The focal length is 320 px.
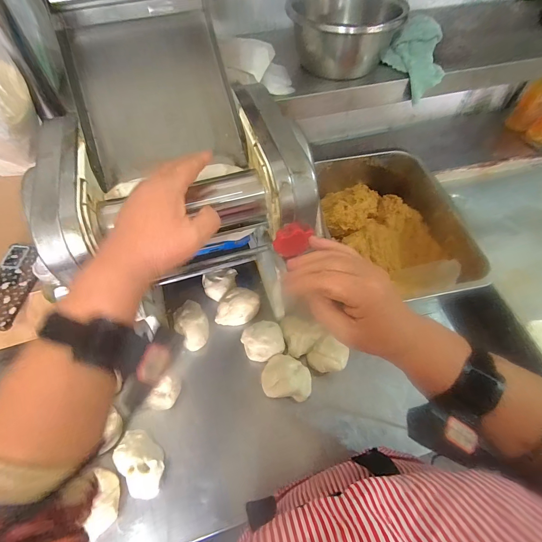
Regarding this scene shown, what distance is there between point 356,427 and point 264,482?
6.78 inches

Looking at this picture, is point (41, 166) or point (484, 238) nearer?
point (41, 166)

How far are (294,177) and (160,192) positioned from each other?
0.14m

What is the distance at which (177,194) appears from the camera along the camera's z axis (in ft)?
0.87

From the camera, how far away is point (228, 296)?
24.34 inches

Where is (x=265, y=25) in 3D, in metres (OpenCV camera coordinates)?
(-0.012, -0.519, 0.668)

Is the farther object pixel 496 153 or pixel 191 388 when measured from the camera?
pixel 496 153

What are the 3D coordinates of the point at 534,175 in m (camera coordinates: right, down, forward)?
(0.634, -0.229, 0.760)

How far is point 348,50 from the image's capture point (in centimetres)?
52.7

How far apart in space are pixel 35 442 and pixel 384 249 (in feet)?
1.94

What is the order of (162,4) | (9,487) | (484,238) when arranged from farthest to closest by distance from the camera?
1. (484,238)
2. (162,4)
3. (9,487)

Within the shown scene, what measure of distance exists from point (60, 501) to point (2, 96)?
1.261 ft

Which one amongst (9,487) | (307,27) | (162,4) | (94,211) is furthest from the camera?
(307,27)

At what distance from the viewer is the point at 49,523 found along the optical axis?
0.20 meters

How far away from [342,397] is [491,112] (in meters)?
1.04

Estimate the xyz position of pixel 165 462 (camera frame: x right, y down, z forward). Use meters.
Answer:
(-0.167, 0.304, 0.500)

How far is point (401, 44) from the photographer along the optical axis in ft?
1.88

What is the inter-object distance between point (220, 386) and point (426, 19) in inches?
29.57

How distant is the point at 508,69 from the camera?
990mm

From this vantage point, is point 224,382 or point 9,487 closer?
point 9,487

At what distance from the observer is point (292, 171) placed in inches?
13.13

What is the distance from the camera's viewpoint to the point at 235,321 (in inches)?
23.94

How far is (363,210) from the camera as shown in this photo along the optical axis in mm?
635
